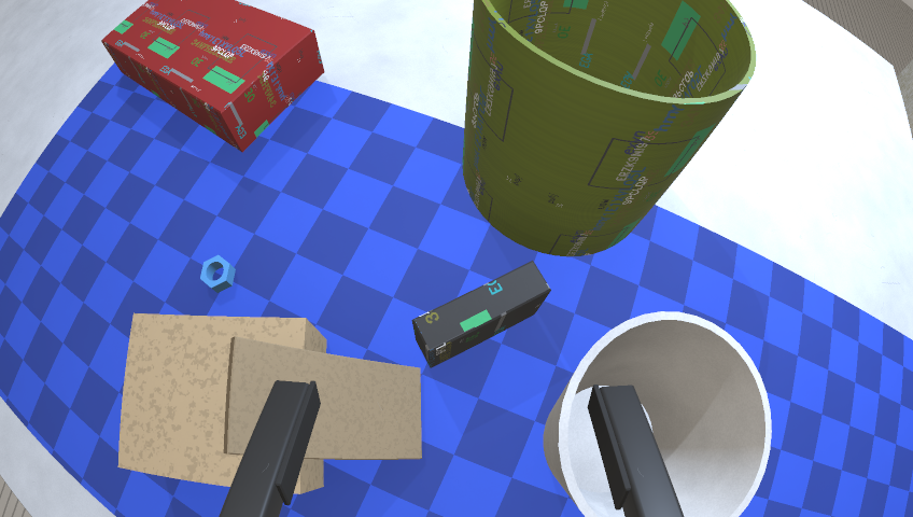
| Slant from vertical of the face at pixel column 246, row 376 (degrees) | 47 |
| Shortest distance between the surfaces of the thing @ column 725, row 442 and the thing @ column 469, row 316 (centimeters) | 3.4 |
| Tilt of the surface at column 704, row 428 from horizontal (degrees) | 80 |
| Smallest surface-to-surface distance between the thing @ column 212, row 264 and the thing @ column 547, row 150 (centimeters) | 13.2 |
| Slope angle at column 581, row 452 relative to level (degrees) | 0 |
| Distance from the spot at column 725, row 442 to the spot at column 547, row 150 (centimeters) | 13.3 |
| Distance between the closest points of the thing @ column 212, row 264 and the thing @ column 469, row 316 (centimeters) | 10.1 |
